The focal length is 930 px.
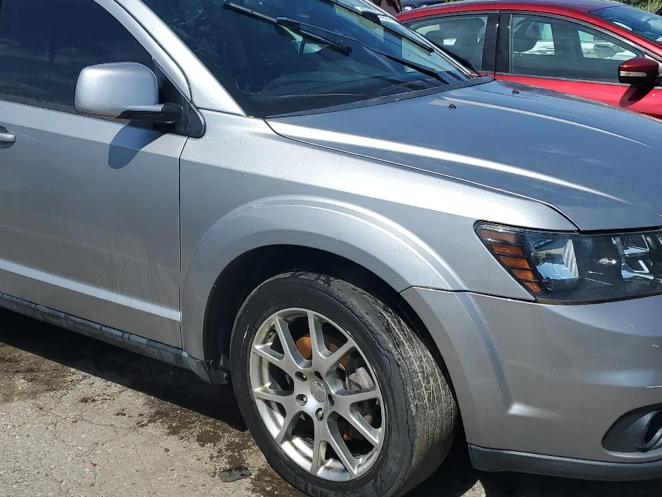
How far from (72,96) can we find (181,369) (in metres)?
1.44

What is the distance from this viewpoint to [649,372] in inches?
101

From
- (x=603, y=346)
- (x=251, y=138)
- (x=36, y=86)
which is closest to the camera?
(x=603, y=346)

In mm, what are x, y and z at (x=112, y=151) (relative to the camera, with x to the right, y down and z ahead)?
(-796, -354, 3334)

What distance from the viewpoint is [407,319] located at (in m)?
2.80

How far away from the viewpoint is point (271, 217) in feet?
9.58

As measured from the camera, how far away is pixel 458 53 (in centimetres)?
671

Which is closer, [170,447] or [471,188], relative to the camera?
[471,188]

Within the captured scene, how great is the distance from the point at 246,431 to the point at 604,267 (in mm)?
1677

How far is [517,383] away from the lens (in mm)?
2623

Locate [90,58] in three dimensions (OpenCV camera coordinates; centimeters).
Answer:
(-92, -73, 350)

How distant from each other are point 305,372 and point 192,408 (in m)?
1.06

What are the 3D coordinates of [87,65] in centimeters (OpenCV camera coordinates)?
(-94, -71, 353)

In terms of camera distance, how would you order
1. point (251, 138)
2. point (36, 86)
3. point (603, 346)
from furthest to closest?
point (36, 86)
point (251, 138)
point (603, 346)

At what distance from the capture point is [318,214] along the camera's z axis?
2.82m

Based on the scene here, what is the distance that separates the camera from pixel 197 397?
400cm

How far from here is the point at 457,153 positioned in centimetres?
283

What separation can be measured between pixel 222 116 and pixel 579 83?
3.73 m

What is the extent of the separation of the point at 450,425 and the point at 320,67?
58.1 inches

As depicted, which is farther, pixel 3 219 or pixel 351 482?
pixel 3 219

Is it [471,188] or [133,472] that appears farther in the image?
[133,472]

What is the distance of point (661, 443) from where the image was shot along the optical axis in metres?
2.70

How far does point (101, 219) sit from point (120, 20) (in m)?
0.75
